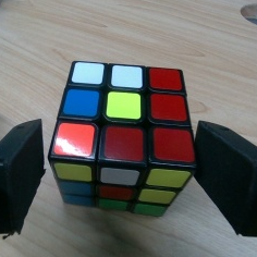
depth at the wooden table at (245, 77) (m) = 0.194
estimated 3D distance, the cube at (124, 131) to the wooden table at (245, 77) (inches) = 6.4
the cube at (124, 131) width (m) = 0.049
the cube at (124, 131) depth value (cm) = 8.5
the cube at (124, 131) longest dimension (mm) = 74
